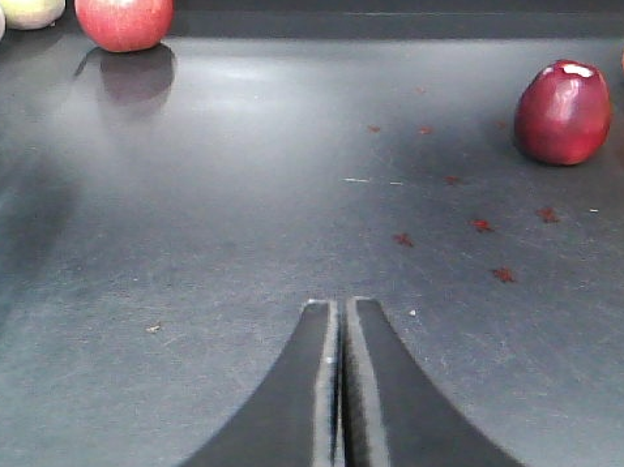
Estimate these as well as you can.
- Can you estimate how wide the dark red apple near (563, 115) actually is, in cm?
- 7.5 cm.
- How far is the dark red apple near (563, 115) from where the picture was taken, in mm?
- 525 mm.
